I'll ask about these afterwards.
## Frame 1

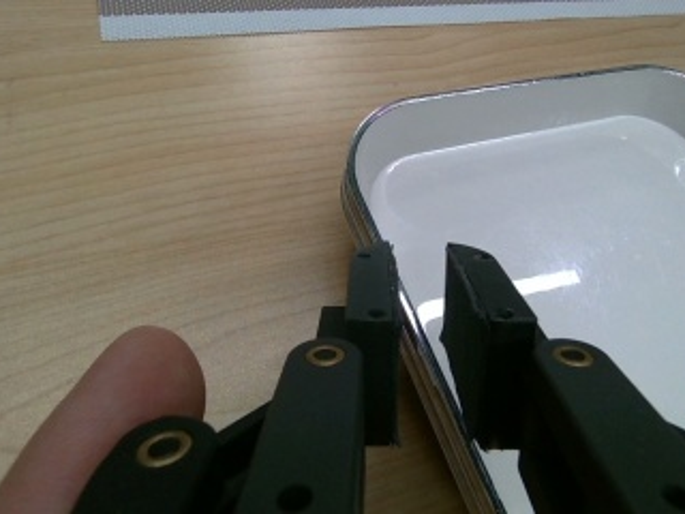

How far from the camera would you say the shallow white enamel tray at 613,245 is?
0.150 m
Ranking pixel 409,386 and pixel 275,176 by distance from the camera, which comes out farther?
pixel 275,176
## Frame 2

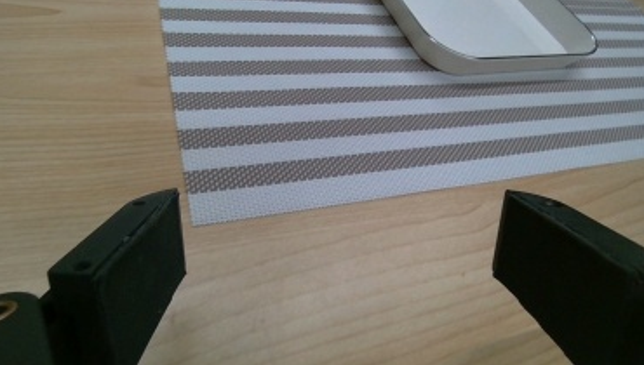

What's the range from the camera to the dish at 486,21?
0.295 m
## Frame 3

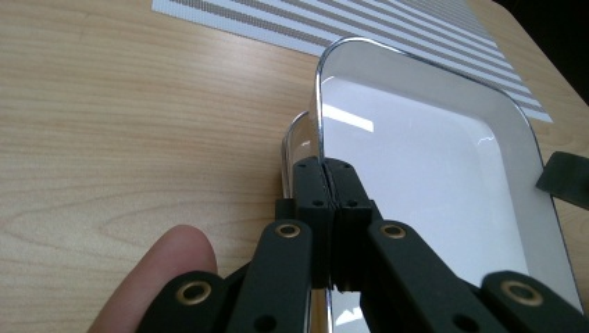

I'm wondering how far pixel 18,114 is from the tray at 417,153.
0.180 m
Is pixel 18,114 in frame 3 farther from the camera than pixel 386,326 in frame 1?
yes
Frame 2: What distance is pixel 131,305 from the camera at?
0.069 m
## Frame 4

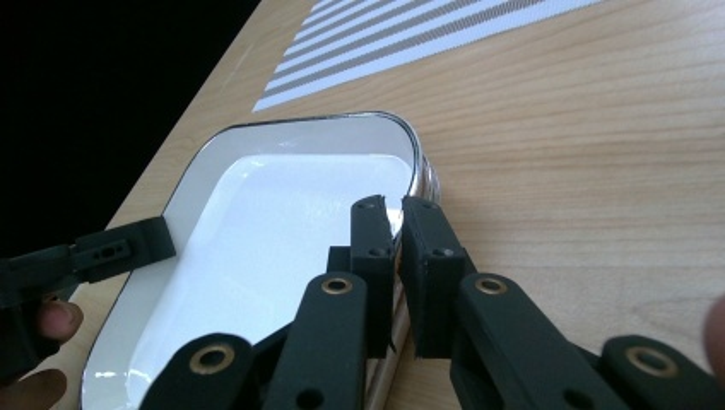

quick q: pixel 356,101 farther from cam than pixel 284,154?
yes
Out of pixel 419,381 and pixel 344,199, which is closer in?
pixel 419,381
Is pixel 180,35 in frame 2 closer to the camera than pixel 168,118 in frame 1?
no
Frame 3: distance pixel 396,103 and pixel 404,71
0.017 m
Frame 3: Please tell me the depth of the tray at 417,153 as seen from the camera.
0.160 m
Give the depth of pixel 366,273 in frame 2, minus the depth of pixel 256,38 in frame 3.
-0.055 m
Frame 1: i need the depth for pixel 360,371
0.065 m
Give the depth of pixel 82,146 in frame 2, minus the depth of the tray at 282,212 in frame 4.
-0.035 m
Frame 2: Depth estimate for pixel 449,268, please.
0.165 m
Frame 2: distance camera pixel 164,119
0.169 m
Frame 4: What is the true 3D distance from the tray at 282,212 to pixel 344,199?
0.035 m
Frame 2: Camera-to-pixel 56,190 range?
0.138 m
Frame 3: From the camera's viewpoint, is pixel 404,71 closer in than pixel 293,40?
yes
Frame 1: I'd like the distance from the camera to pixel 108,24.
0.184 m
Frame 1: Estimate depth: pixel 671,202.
0.163 m
